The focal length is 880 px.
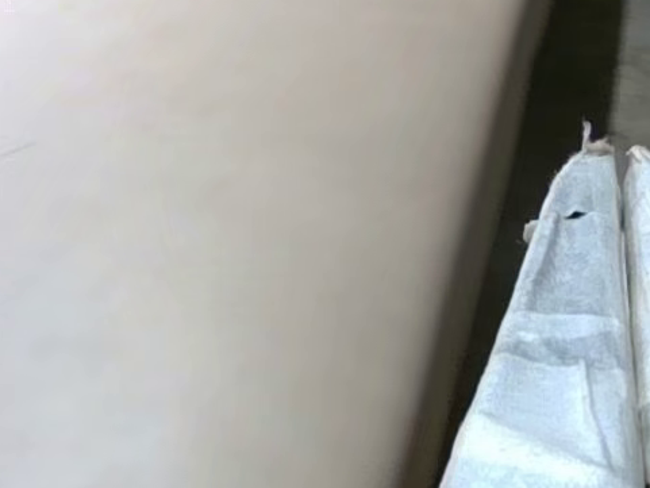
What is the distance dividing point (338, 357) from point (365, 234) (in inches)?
3.06

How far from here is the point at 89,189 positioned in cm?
47.7

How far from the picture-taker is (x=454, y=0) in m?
0.620

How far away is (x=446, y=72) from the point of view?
21.80 inches

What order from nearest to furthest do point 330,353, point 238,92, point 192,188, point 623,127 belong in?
point 330,353 < point 192,188 < point 238,92 < point 623,127

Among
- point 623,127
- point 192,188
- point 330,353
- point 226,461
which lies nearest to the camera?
point 226,461

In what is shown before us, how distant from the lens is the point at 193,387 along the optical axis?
38.7 cm

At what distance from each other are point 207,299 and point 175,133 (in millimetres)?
125

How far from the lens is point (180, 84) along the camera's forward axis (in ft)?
1.772

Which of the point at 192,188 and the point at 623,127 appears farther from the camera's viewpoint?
the point at 623,127

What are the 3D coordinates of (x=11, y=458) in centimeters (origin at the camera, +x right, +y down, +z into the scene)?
(-11.4, 8.1, 36.8)

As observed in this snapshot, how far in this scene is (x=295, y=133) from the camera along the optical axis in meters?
0.507

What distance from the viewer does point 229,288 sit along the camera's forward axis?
1.397 ft

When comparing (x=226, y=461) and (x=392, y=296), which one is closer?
(x=226, y=461)

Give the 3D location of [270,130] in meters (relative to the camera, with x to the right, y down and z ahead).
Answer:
(-0.028, -0.063, 0.509)

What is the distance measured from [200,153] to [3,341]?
140mm

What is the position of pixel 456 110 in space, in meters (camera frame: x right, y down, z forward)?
(0.080, -0.081, 0.530)

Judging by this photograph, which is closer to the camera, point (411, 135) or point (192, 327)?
point (192, 327)

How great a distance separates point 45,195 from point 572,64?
1.018 metres

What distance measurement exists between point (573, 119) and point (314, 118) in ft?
2.590

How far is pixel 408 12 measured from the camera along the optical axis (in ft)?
1.960

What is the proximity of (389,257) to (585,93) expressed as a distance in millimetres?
916

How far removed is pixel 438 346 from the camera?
42.4cm
